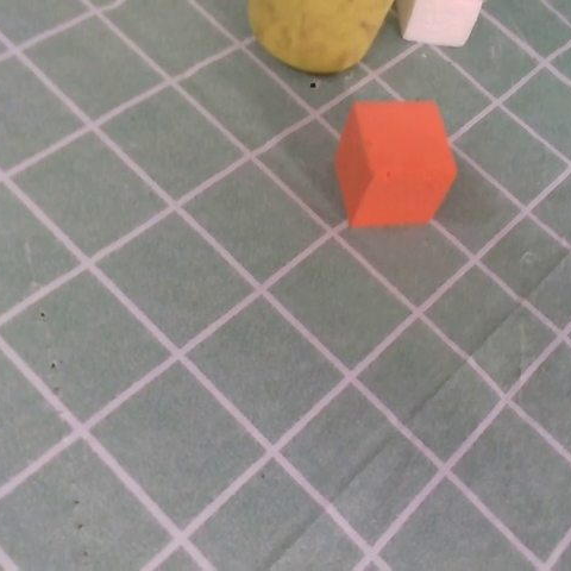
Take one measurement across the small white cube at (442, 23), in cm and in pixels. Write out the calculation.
Real size ≈ 3.6 cm
Opposite edges: (400, 23), (475, 23)
Apparent size = 475 − 400 = 75 px
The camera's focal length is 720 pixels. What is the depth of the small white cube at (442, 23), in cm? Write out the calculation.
Depth = focal length × real size / apparent size = 720 × 3.6 / 75 = 34.6 cm
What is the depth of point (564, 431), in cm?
28.0
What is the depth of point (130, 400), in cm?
24.3
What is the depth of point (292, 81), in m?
0.325
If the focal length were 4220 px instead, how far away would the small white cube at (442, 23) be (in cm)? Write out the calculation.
Depth = focal length × real size / apparent size = 4220 × 3.6 / 75 = 202.6 cm
